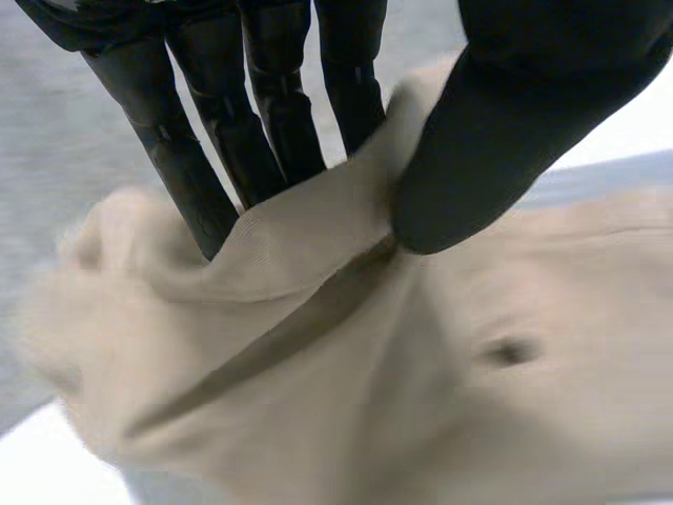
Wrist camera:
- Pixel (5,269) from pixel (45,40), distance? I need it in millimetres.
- The distance of pixel (5,269) from pixel (45,40) is about 289 mm.
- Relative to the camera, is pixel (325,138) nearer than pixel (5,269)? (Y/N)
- N
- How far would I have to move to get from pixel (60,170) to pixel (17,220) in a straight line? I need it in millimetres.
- The distance separating pixel (60,170) and pixel (17,220) is roughly 78 mm.
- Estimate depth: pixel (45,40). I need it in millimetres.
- Pixel (45,40) sits 512 mm from the camera.
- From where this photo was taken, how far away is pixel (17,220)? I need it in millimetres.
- From the lens, pixel (17,220) is about 495 mm away.
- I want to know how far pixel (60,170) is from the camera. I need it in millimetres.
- Measured from the camera, pixel (60,170) is 521 mm away.
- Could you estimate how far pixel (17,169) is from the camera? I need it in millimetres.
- The distance between the camera and pixel (17,169) comes out to 495 mm.
